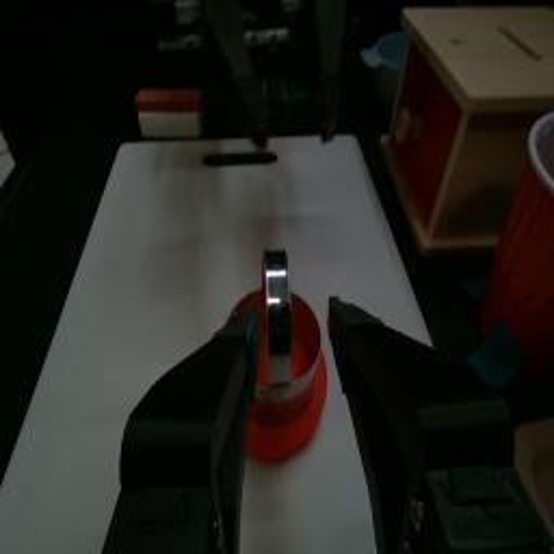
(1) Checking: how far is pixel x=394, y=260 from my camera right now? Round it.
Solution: 30 centimeters
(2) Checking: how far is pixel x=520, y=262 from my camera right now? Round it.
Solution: 21 centimeters
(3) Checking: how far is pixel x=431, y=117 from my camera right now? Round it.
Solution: 30 centimeters
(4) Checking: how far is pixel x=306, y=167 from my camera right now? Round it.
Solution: 38 centimeters
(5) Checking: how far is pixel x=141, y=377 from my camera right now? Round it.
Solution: 23 centimeters
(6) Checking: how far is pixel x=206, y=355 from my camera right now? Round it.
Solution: 10 centimeters
